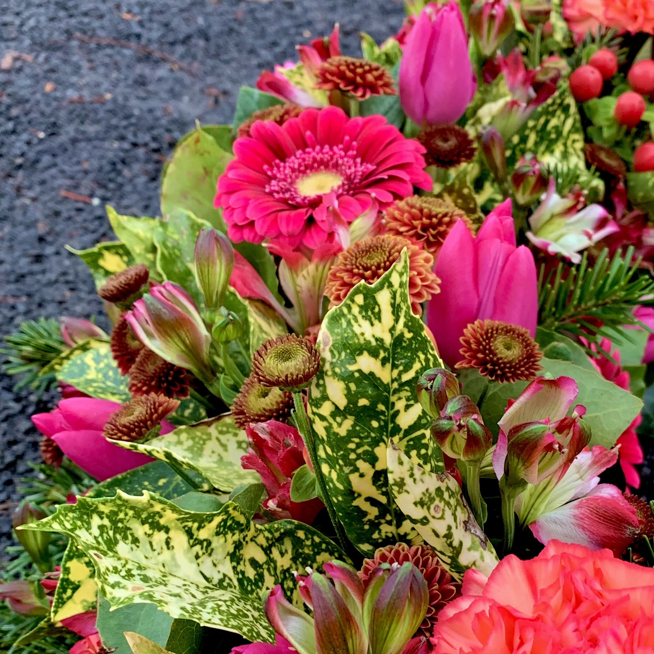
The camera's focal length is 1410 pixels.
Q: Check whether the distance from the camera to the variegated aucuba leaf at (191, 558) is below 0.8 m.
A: Yes.
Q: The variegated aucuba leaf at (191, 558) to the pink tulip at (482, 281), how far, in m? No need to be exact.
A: 0.12 m.
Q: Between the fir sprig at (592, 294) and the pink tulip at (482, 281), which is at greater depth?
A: The fir sprig.
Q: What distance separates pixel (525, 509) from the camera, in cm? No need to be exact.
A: 39 cm.
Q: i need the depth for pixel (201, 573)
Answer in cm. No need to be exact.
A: 37 cm.
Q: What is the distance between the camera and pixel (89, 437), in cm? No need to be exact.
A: 46 cm.
